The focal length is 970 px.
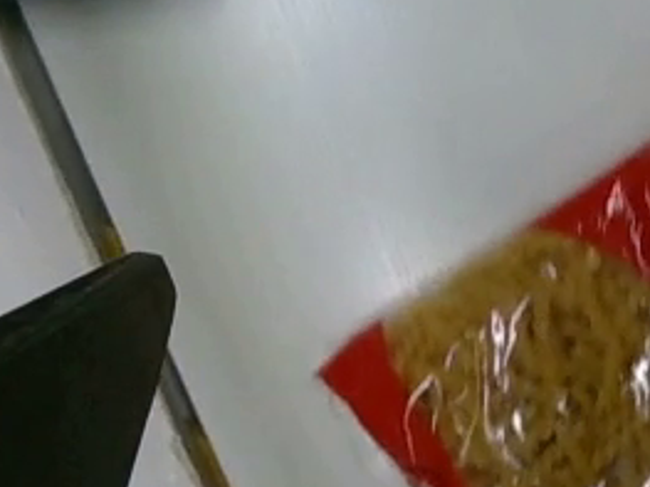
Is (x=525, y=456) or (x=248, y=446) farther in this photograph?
(x=248, y=446)

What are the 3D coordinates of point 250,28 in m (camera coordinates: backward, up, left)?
(-0.361, 0.080, 0.027)

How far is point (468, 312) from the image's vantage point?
1.129 ft

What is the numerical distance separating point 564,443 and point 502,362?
34 millimetres

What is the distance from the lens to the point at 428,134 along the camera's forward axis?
1.147 ft

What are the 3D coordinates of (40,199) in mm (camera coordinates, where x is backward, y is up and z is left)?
(-412, 19, 112)

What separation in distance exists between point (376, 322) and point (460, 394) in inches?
1.76

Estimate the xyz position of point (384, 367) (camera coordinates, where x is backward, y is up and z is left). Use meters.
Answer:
(-0.363, -0.045, -0.023)

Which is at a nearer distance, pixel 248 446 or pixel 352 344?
pixel 352 344

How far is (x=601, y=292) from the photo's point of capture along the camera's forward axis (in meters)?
0.319

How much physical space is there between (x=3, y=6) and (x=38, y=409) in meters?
0.315

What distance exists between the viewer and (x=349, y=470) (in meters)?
0.410

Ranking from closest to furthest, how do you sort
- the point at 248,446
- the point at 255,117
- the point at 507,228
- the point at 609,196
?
the point at 609,196 → the point at 507,228 → the point at 255,117 → the point at 248,446

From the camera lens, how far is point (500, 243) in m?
0.345

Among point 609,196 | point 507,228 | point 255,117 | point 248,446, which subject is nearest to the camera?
point 609,196

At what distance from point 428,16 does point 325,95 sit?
5.0 centimetres

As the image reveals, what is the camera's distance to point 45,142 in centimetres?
40.5

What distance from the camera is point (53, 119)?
40.6 centimetres

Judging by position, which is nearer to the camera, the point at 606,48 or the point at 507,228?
the point at 606,48

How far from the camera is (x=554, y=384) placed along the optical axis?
32.8 centimetres

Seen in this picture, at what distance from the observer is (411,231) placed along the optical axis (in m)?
0.365

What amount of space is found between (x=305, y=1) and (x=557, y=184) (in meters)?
0.112

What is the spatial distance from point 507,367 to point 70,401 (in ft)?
0.764
